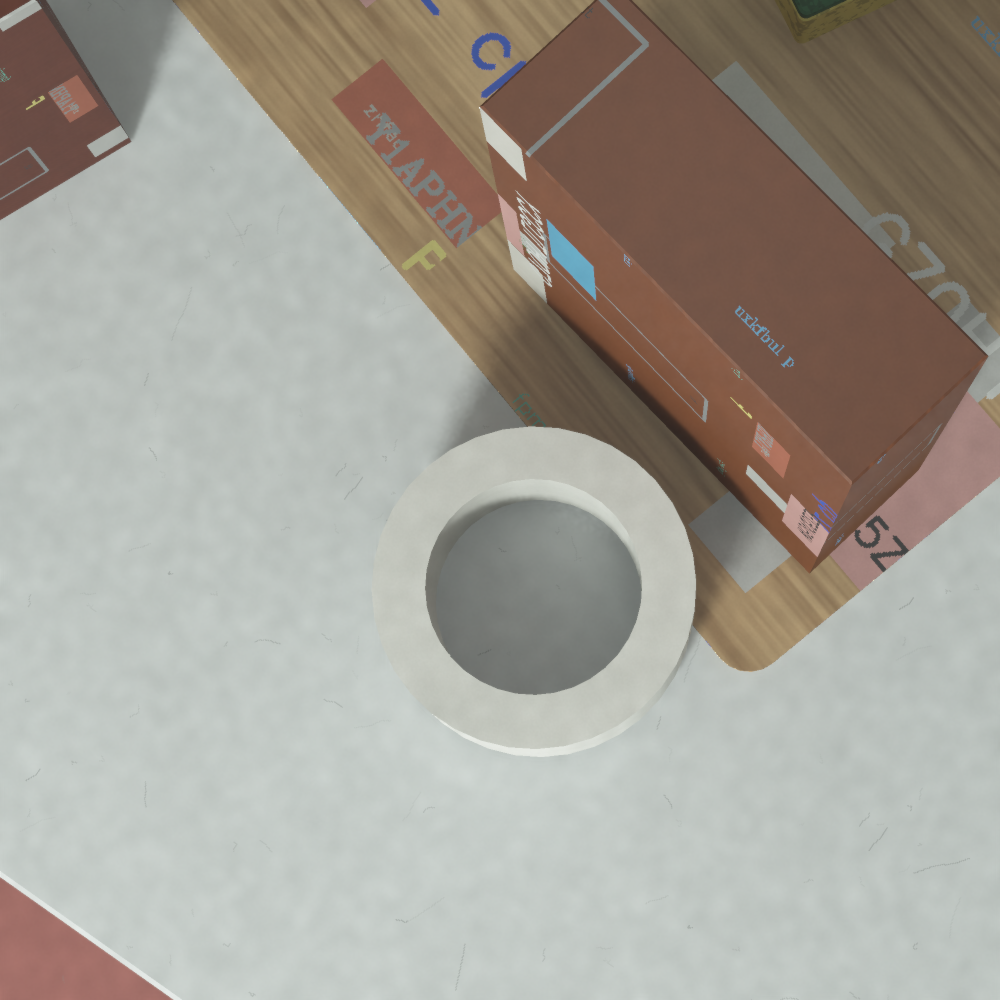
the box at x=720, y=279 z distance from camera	77.9 cm
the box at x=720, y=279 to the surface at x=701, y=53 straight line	24.7 cm
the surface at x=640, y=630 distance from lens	92.2 cm
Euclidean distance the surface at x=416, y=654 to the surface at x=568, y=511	9.2 cm
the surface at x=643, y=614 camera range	92.3 cm
